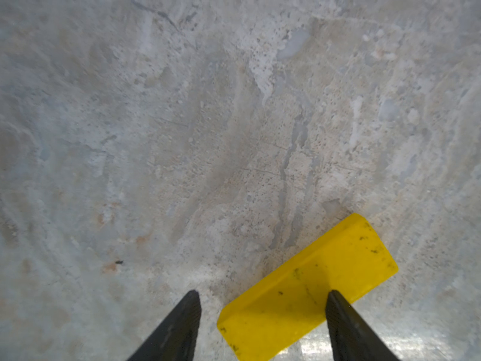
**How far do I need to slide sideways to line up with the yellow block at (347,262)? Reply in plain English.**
From here, 3.9 centimeters to the right.

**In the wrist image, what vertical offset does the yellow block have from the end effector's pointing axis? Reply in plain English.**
Around 1.4 centimeters up, I think.

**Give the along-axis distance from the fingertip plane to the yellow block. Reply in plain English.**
It's 0.7 centimeters.

